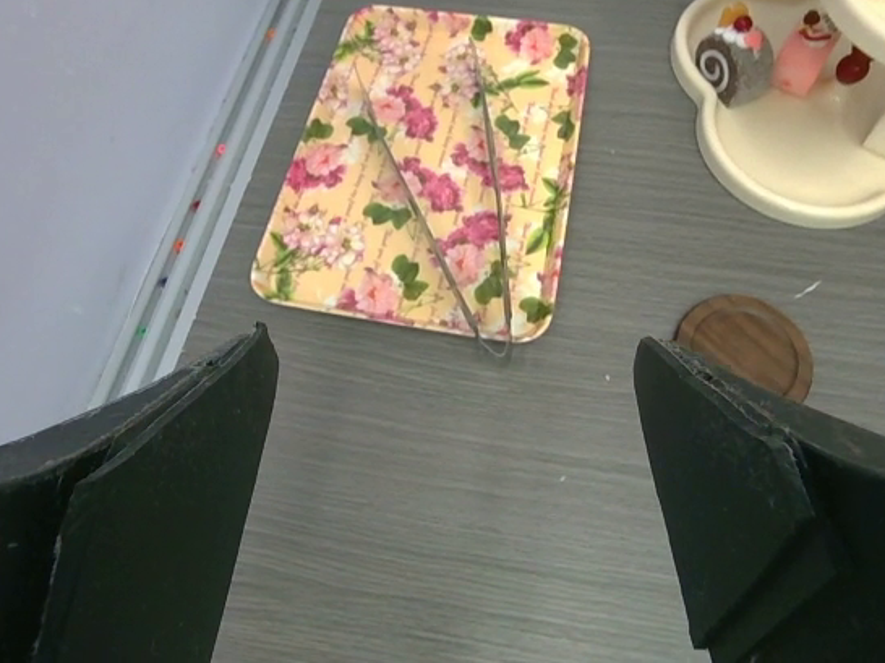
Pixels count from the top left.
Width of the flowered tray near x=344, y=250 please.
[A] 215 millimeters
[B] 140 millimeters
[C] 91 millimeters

A

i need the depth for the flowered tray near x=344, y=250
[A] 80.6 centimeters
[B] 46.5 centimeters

B

